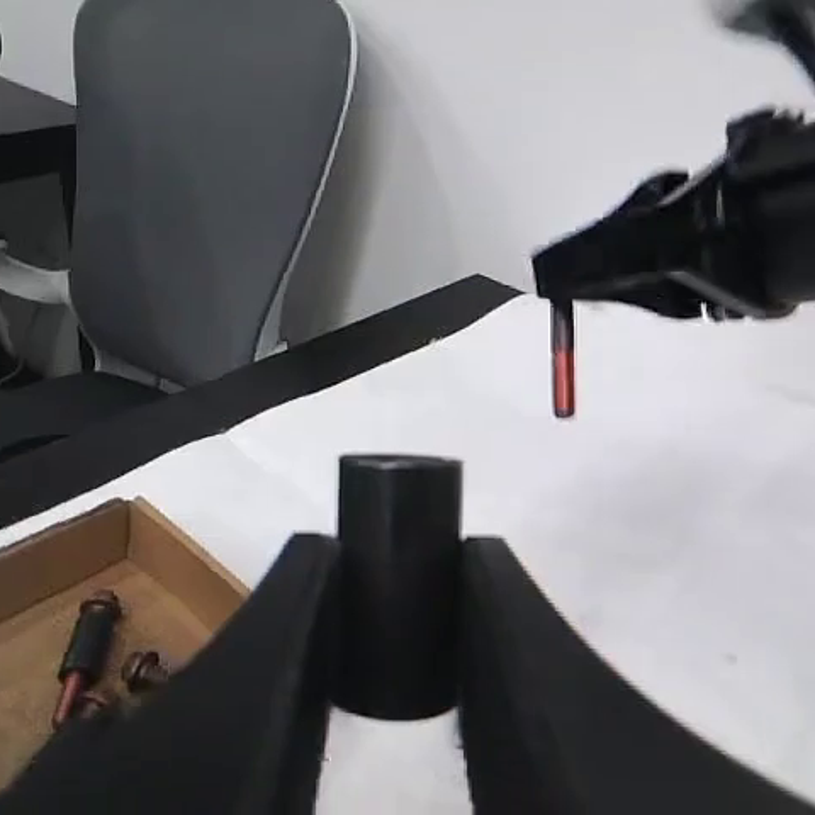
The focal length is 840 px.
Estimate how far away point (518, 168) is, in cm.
78.5
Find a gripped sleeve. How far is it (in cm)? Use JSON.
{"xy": [399, 586], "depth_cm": 10.8}
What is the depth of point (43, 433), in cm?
106.8
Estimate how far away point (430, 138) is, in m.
0.85
